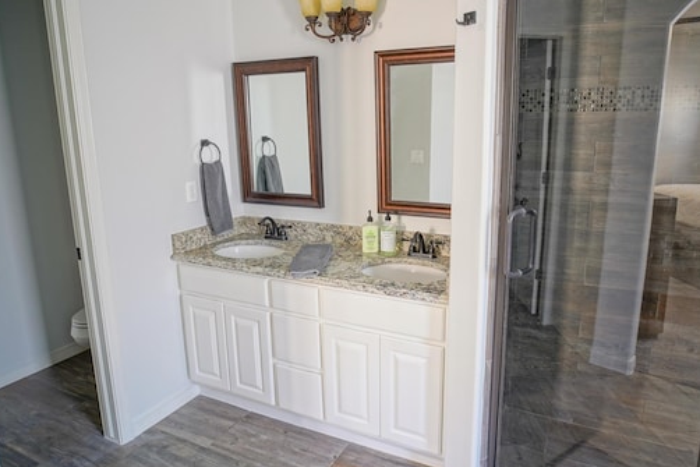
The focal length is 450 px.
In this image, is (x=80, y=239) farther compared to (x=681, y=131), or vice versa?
(x=80, y=239)

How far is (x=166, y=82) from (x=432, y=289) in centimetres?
169

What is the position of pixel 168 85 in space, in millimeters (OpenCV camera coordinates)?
(-924, -758, 2366)

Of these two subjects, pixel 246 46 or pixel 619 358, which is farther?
pixel 246 46

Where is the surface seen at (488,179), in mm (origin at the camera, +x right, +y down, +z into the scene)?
(468, -183, 1481)

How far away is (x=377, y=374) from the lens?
203 centimetres

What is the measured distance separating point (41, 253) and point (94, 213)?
1.25 meters

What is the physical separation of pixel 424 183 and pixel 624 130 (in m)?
0.95

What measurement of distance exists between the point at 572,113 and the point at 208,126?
6.38 feet

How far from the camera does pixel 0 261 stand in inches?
112

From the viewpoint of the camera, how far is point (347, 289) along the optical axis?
2.01 metres

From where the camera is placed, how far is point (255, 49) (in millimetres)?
2600

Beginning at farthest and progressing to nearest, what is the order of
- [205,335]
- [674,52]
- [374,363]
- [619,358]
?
[205,335]
[374,363]
[619,358]
[674,52]

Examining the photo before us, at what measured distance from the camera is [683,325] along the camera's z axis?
1431mm

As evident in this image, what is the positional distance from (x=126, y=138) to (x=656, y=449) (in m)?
2.53

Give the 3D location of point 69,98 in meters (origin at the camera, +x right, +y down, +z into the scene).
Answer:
(-1.17, -0.57, 1.98)

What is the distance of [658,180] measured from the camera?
1.49 meters

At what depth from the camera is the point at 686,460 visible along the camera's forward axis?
1.32 metres

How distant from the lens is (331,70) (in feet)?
7.84

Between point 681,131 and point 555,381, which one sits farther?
point 555,381

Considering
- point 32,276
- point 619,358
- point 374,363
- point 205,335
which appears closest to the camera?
point 619,358

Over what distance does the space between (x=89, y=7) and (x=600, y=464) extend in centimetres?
278

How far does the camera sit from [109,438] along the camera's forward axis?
7.78ft
